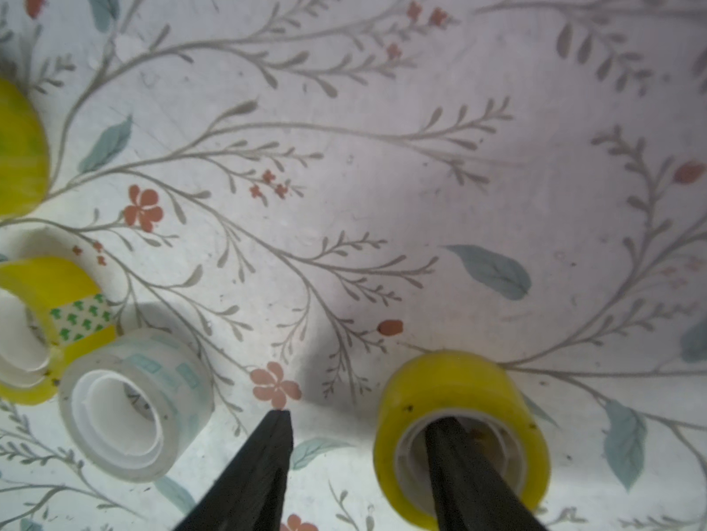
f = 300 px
Q1. Check whether the distance from the camera to pixel x=336, y=182 exceeds 8 inches.
A1. no

Q2. Depth estimate for pixel x=621, y=295, please. Measure in inches. Round it. Leave out the unit.
A2. 3

Q3. Camera-to-pixel x=357, y=470 range (inches)? Round it. Leave out the unit.
A3. 4

Q4. What's the range from the camera to pixel x=375, y=394 (inches)? Round it. Leave out the unit.
A4. 4

Q5. please estimate depth for pixel x=661, y=153
Measure in inches. Round it. Leave out the unit.
A5. 3

Q6. Is pixel x=27, y=416 nearer the camera than pixel x=705, y=160 is?
A6. no

